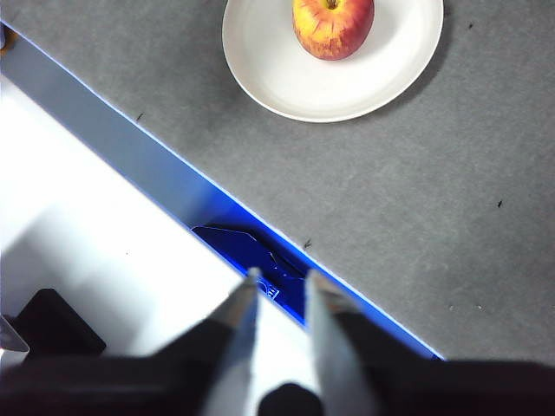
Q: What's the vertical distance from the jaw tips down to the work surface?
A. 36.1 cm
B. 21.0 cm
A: B
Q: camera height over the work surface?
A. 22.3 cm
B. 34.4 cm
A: B
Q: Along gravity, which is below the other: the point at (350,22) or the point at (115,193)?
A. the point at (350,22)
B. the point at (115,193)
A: B
